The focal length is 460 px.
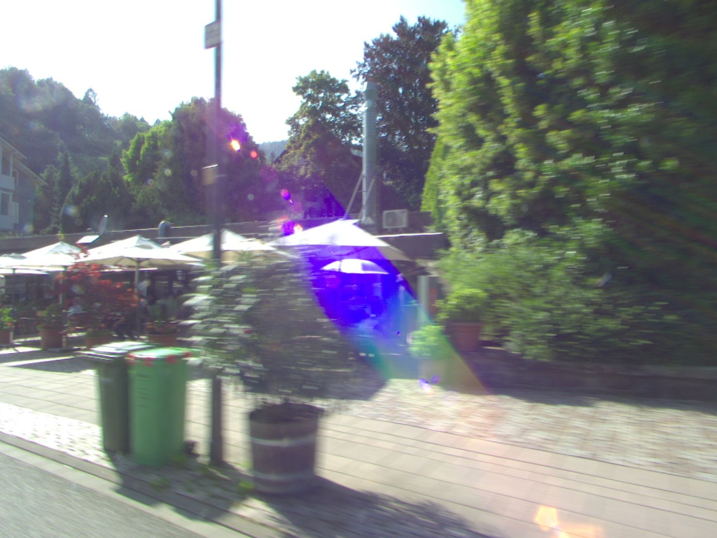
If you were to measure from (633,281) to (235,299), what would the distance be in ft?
20.5

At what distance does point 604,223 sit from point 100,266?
10.7 m

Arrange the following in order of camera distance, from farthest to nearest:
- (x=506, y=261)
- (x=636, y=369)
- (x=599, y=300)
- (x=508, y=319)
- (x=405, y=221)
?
(x=405, y=221)
(x=506, y=261)
(x=508, y=319)
(x=599, y=300)
(x=636, y=369)

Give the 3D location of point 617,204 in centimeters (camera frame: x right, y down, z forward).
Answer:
(375, -89, 668)

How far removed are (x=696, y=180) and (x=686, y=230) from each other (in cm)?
74

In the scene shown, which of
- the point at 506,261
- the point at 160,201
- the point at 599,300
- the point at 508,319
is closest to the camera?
the point at 599,300

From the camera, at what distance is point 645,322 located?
6.32 m

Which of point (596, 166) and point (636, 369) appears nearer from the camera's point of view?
point (636, 369)

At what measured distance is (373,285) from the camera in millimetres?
14422

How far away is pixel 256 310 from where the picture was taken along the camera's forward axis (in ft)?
10.4

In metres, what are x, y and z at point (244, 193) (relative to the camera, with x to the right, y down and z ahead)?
(-10.04, -6.40, 40.43)

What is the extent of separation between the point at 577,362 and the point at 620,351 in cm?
58

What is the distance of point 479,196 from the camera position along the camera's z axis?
1037cm

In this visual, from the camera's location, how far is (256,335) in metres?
3.25

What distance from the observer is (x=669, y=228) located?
255 inches

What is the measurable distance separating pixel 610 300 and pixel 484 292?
2081 mm

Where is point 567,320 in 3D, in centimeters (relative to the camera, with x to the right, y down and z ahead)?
(299, 71, 657)

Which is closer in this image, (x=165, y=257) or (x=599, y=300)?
(x=599, y=300)

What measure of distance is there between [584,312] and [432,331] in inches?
84.0

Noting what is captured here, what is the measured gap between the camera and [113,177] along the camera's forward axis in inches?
1586

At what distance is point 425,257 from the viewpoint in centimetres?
1406

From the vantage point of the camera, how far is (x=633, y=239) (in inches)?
267
